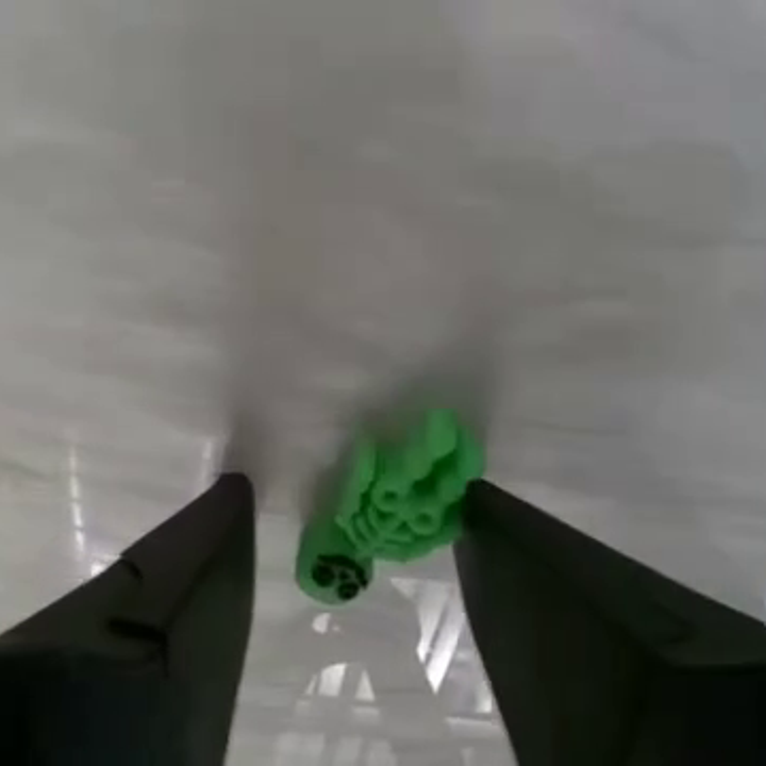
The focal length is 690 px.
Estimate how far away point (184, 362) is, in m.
0.10
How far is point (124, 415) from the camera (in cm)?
10.4
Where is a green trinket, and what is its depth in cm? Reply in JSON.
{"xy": [388, 505], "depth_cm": 9.9}
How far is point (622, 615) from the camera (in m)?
0.06
